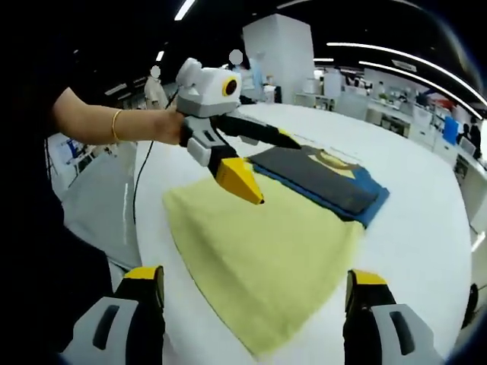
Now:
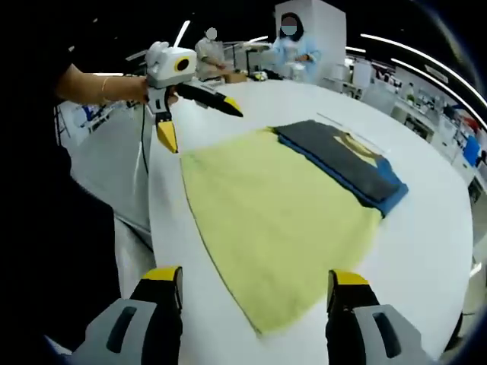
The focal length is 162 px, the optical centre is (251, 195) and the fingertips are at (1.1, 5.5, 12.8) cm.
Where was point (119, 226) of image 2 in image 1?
[113, 268]
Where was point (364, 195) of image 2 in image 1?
[343, 210]
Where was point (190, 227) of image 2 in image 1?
[177, 263]
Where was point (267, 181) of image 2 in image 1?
[246, 213]
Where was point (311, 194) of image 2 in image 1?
[289, 219]
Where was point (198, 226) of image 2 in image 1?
[185, 261]
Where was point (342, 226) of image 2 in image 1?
[323, 245]
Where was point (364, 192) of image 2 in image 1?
[343, 207]
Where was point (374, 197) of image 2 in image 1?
[354, 210]
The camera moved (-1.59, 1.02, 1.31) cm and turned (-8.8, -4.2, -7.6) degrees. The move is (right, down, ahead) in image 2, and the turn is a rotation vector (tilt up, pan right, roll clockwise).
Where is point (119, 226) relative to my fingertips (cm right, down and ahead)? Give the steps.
In image 1: (113, 268)
Lens distortion: too large to triangulate
Depth ≈ 17.6 cm
Right of the camera ≈ -19.7 cm
Down from the camera ≈ 4.6 cm
Offset = (right, down, depth) - fingertips = (-19.7, 4.6, 17.6) - (1.1, 5.5, 12.8) = (-20.8, -0.9, 4.8) cm
Between the fingers? no
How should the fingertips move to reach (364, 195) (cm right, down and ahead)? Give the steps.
In image 1: (343, 210)
Lens distortion: too large to triangulate
Depth ≈ 22.3 cm
Right of the camera ≈ 18.9 cm
Down from the camera ≈ 0.0 cm
Offset = (right, down, depth) - fingertips = (18.9, 0.0, 22.3) - (1.1, 5.5, 12.8) = (17.8, -5.5, 9.5) cm
Between the fingers? no
